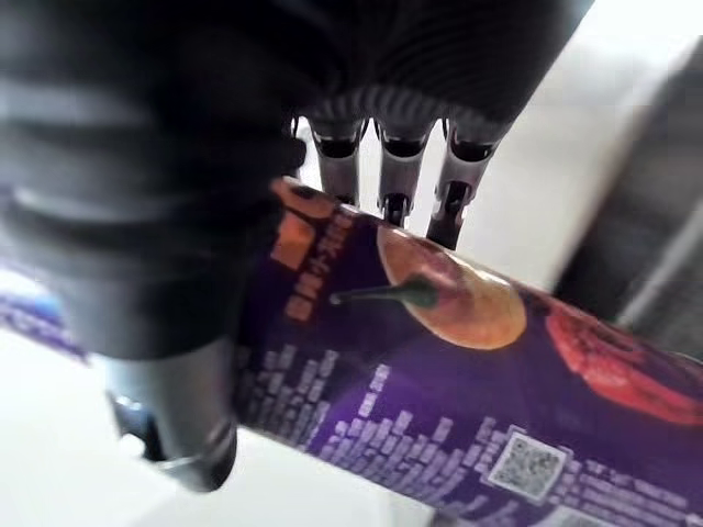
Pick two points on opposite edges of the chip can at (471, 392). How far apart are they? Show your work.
Physical size ≈ 6.8 cm
Edges: (424, 501), (519, 285)
Apparent size = √((519 - 424)² + (501 - 285)²) = 236 px
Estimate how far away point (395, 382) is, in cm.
8.1
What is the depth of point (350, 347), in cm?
8.2
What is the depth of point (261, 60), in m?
0.047
